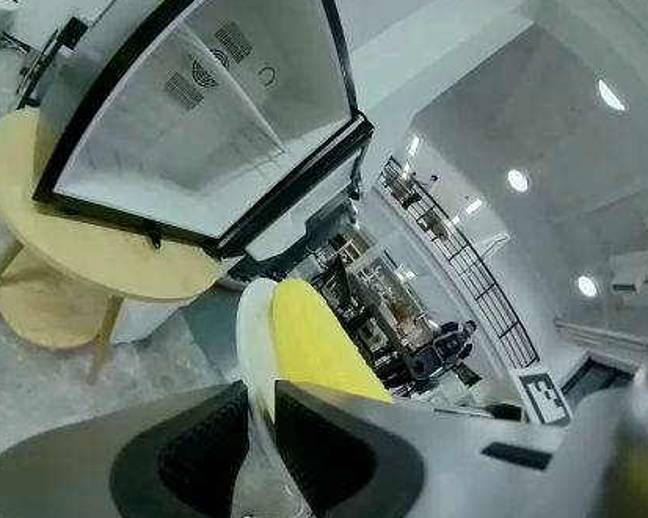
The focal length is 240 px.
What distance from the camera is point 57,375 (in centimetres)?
41.4

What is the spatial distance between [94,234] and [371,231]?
6.04 m

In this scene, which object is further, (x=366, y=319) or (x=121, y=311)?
(x=366, y=319)

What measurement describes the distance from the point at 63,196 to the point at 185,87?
33.5 cm

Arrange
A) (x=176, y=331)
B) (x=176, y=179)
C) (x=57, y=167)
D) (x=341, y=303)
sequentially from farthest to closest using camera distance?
(x=341, y=303) → (x=176, y=331) → (x=176, y=179) → (x=57, y=167)

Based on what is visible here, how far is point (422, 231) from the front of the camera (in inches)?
238.73

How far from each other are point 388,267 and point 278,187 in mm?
5656

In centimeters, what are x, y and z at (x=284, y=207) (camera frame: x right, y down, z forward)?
(-8.7, -11.9, 53.7)

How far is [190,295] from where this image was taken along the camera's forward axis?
1.224ft

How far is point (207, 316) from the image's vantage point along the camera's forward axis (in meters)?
1.00

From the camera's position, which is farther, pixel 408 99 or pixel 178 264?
pixel 408 99

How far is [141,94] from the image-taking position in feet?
1.02

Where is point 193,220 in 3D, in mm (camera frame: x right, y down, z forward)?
(-275, -87, 452)

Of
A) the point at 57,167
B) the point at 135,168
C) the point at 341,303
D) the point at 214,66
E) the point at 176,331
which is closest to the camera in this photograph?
the point at 57,167

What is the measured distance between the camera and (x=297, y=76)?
48.6 cm

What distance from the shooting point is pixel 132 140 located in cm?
35.8

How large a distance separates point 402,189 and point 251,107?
21.194 feet

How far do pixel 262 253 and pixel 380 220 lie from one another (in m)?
5.78

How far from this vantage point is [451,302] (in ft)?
18.69

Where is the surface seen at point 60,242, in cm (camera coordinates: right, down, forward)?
(-32.8, -2.6, 18.3)

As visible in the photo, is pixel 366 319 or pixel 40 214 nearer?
pixel 40 214

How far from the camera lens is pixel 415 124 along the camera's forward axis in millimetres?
5499

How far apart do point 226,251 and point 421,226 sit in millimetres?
6261
